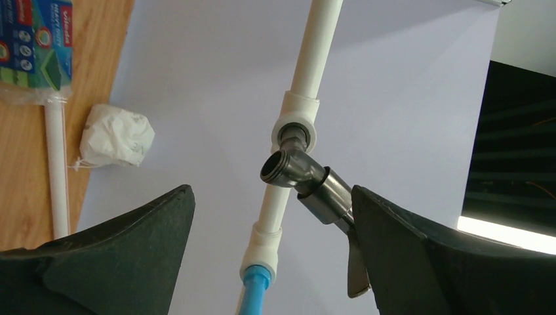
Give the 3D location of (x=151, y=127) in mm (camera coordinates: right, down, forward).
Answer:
(-270, -61, 610)

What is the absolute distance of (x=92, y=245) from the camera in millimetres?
69

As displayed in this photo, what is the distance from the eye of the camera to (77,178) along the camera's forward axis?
579mm

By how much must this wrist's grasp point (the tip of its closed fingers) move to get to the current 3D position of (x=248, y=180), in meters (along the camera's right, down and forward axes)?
(-0.059, 0.044, 0.545)

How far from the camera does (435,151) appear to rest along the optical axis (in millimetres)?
754

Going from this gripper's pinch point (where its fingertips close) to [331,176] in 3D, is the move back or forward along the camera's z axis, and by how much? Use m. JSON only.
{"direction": "forward", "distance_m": 0.020}

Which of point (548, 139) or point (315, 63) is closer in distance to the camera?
point (315, 63)

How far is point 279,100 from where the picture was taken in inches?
27.81

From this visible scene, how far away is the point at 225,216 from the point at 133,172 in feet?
0.790

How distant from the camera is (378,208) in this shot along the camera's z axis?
109 millimetres

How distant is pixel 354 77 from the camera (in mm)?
738

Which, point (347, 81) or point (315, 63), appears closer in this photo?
point (315, 63)

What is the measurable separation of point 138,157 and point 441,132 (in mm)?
759

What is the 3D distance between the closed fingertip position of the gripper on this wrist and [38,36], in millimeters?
365

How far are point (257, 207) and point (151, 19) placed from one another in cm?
52.7

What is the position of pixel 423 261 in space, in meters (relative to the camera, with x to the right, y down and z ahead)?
(0.040, 0.029, 0.076)

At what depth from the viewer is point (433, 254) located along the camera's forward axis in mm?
71

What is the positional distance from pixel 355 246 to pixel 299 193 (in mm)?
43

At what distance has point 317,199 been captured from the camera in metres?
0.168

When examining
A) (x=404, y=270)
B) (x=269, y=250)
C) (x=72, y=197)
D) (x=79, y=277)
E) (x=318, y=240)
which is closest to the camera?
(x=79, y=277)

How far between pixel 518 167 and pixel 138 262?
239.9 centimetres

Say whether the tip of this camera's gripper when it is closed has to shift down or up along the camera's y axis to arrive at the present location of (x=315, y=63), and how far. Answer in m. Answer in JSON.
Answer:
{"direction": "up", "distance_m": 0.097}

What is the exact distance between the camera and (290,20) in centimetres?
72.1

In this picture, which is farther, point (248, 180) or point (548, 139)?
point (548, 139)

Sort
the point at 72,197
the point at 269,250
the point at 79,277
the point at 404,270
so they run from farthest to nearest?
the point at 72,197
the point at 269,250
the point at 404,270
the point at 79,277

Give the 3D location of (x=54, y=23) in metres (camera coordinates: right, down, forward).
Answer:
(-0.276, -0.166, 0.349)

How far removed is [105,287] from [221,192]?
0.624 m
